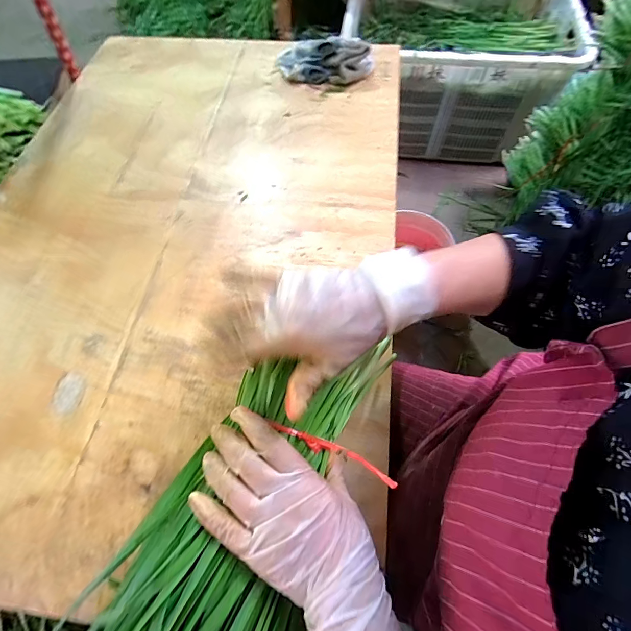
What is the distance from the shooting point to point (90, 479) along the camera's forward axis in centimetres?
34.5

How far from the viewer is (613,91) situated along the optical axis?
2.246 ft

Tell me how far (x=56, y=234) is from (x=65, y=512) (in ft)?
1.200

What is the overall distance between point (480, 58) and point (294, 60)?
646mm

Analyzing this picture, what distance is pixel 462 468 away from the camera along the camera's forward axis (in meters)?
0.255

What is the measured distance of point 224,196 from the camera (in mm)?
513

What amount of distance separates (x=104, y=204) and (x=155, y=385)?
0.305m

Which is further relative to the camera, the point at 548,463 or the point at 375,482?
the point at 375,482

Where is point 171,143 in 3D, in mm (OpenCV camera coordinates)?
(-236, -282, 570)

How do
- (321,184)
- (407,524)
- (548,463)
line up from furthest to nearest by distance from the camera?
(321,184) > (407,524) > (548,463)

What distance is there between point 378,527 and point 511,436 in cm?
16.6

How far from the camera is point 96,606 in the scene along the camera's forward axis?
0.984ft

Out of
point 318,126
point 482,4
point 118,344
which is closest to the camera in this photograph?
point 118,344

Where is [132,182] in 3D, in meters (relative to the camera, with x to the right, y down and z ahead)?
(-0.277, -0.202, 0.526)

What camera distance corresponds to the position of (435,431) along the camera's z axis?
37.3 centimetres

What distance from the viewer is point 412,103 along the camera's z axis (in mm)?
1126

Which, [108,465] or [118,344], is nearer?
[108,465]

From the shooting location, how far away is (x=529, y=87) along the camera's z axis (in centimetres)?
103.6

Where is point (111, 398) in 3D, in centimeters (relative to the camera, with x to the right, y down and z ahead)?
(-22.4, 9.2, 38.1)

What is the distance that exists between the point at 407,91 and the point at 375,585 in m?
1.255

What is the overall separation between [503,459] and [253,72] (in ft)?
2.412

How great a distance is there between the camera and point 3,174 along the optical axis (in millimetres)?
560

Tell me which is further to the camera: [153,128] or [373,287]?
[153,128]
